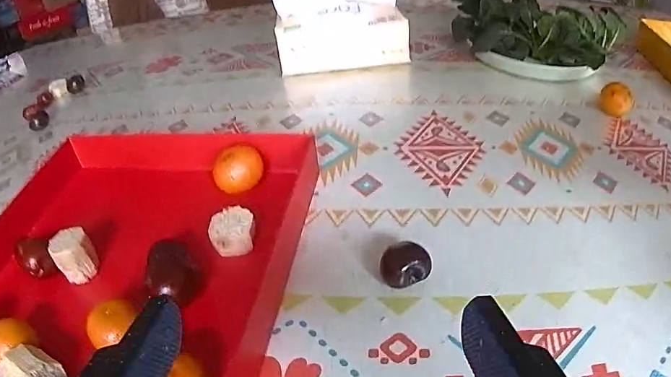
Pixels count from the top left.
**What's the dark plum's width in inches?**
1.1 inches

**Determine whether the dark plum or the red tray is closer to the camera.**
the dark plum

